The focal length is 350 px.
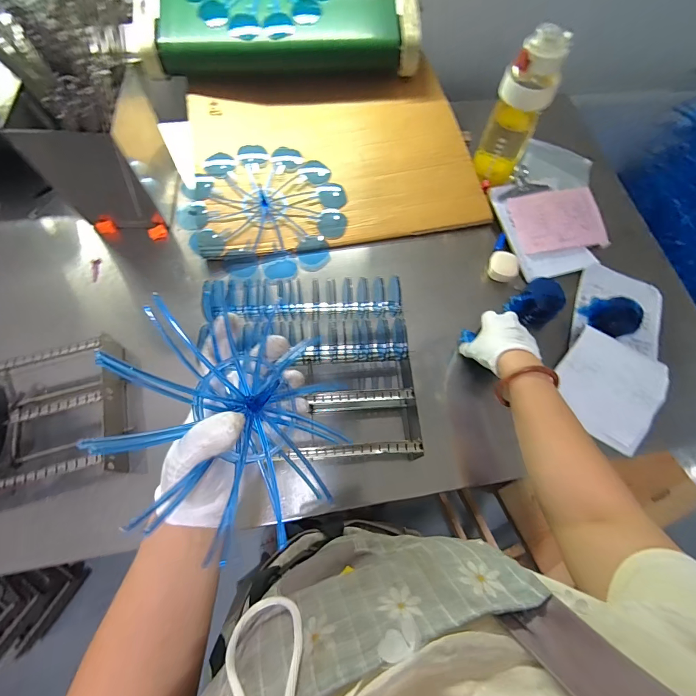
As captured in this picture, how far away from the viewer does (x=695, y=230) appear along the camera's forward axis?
0.865 meters

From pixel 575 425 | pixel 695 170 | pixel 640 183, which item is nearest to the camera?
pixel 575 425

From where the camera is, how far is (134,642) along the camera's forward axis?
0.829 feet

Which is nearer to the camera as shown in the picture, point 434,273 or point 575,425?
point 575,425

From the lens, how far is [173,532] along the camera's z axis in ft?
0.918

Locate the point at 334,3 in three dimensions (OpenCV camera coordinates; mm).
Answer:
(-30, -749, 760)

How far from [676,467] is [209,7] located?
1351mm

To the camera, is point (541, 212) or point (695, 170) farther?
point (695, 170)

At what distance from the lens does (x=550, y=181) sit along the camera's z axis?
723 millimetres

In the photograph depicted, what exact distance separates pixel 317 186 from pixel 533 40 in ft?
1.404

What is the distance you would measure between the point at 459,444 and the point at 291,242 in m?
0.494

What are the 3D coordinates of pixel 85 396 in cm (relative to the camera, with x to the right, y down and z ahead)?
(-37.5, 6.9, 49.9)

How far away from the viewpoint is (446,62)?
0.988 metres

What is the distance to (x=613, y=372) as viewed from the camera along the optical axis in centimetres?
57.1

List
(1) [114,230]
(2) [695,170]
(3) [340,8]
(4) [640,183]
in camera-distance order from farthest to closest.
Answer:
1. (4) [640,183]
2. (2) [695,170]
3. (3) [340,8]
4. (1) [114,230]

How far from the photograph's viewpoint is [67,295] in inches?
31.04

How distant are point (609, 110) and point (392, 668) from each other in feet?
4.863

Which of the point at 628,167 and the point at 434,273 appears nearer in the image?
the point at 434,273

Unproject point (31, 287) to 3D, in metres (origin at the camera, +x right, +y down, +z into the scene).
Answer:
(-0.652, -0.125, 0.719)

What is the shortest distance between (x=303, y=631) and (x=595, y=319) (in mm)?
664

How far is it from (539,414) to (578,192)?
0.538 meters

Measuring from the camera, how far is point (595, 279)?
665 millimetres

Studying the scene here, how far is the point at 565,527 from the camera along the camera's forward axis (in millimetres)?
358
